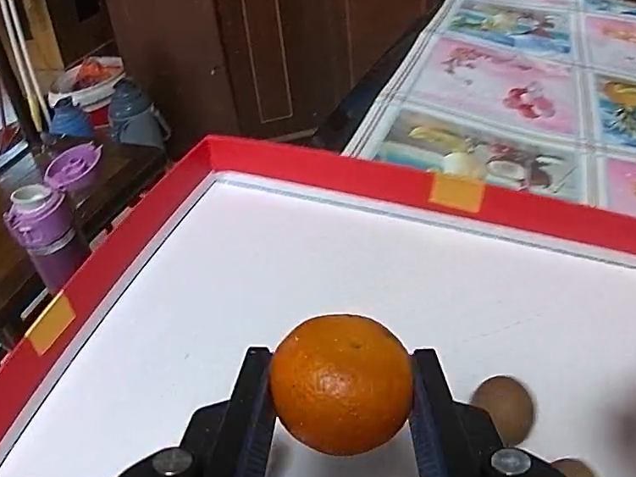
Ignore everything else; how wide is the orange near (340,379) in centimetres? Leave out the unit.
2.9
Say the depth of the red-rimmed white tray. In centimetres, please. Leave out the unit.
25.0
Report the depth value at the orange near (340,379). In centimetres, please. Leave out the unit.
9.9
